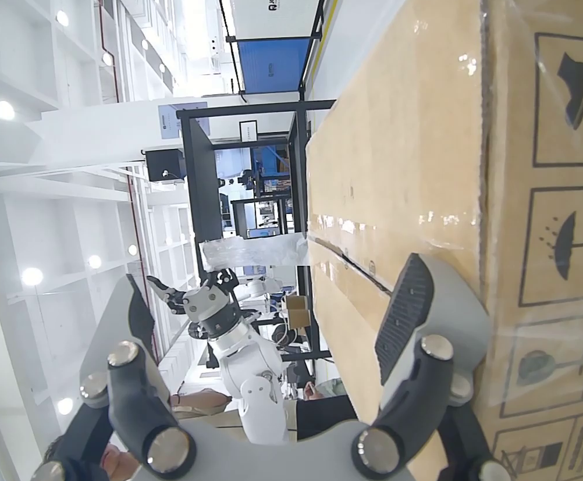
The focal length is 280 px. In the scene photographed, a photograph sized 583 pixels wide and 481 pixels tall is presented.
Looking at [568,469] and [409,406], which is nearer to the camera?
[409,406]

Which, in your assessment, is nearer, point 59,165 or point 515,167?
point 515,167

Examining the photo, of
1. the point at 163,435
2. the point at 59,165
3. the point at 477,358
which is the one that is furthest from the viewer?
the point at 59,165

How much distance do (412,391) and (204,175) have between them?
916mm

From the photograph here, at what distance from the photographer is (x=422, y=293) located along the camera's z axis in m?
0.09

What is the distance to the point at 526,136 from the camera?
7.8cm

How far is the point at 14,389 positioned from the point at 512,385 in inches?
137.34

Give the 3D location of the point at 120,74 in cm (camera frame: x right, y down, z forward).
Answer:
(-250.4, -239.2, 393.6)

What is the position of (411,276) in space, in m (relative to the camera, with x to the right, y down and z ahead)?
(0.041, 0.014, 0.098)

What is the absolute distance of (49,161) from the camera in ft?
8.96

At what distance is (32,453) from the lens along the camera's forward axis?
2228 mm

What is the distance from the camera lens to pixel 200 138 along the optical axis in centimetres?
88.0

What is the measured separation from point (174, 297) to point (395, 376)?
1.440 ft

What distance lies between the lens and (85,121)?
109.38 inches

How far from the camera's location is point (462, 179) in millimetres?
91

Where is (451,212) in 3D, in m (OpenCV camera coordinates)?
(0.054, -0.009, 0.095)

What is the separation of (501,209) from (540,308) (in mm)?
37

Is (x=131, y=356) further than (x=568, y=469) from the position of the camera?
No

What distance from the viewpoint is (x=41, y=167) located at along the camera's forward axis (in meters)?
2.74

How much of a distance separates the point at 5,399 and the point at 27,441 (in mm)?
425

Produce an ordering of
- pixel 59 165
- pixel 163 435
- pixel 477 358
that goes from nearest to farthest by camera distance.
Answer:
pixel 163 435
pixel 477 358
pixel 59 165

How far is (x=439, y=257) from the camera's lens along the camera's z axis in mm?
103

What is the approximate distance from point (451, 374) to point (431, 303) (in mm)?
21
